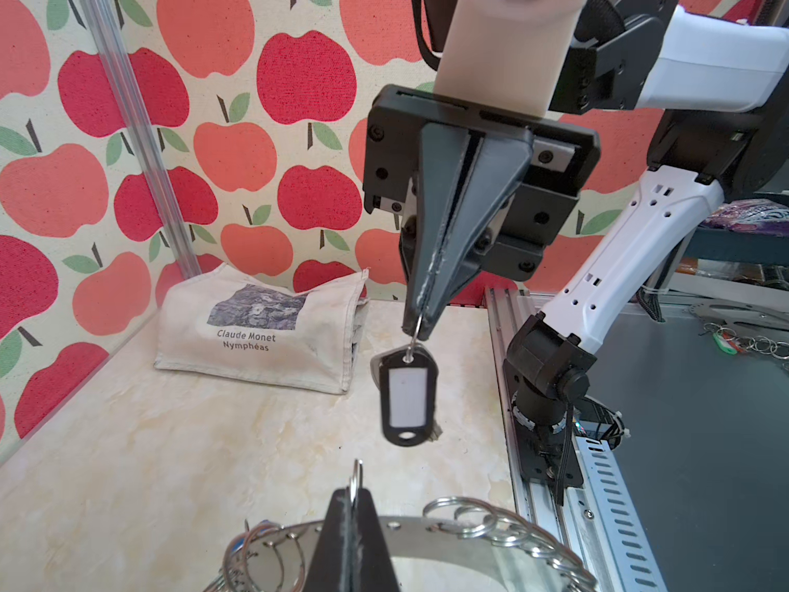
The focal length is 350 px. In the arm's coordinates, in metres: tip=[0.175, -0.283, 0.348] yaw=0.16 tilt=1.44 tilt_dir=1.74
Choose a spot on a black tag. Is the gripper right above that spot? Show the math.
Black tag: at (408, 382)
Going straight down, the gripper lands: below the picture
Offset right in the picture ≈ 0.023 m
Offset up in the picture ≈ 0.042 m
Picture right, in the arm's axes = (cos(yaw), sin(yaw)) = (cos(0.16), sin(0.16)) = (0.987, 0.159)
Picture up, in the arm's axes = (-sin(yaw), cos(yaw)) = (-0.159, 0.987)
Move = offset right × picture right + offset up × picture up = 0.023 × (0.987, 0.159) + 0.042 × (-0.159, 0.987) = (0.016, 0.045) m
Target = tip + move = (0.175, -0.283) + (0.016, 0.045) = (0.191, -0.238) m
Length of the move = √(0.016² + 0.045²) = 0.048 m
Lined up (within 0.02 m)? 0.048 ≥ 0.02, so no
